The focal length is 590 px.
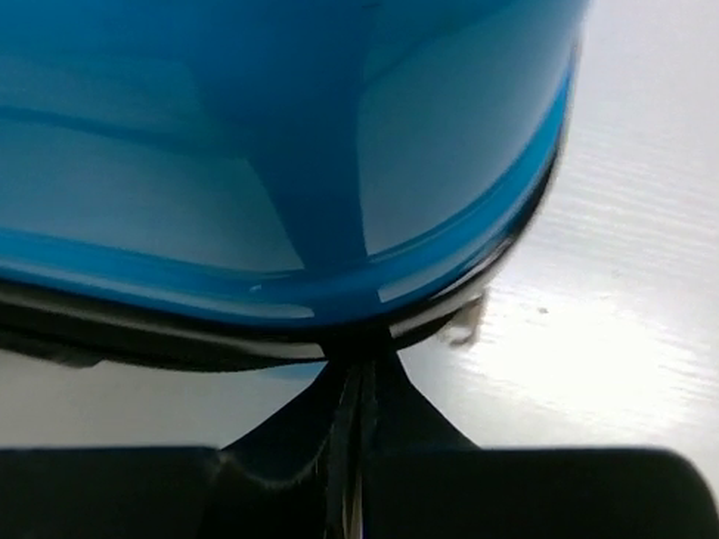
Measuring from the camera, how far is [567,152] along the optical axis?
27.3 centimetres

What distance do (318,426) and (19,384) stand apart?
8.41 inches

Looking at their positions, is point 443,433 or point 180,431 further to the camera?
point 180,431

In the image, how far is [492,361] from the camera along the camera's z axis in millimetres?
241

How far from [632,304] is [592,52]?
0.136 m

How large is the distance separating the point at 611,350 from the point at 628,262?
0.137 ft

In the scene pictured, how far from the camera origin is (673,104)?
28.0 cm

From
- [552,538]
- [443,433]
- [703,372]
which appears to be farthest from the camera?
[703,372]

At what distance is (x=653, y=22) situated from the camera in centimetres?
29.8

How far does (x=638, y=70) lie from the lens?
288 millimetres

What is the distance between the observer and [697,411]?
0.228m

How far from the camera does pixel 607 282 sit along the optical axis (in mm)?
249

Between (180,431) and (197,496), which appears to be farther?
(180,431)

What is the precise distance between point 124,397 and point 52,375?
0.110ft

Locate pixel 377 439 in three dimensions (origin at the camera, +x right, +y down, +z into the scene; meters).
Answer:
(0.003, 0.024, 0.081)

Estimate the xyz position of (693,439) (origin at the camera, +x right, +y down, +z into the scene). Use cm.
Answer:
(13.3, 6.8, 22.4)

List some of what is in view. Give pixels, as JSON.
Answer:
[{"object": "blue shell", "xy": [253, 104]}]

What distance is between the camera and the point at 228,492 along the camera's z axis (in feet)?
0.123
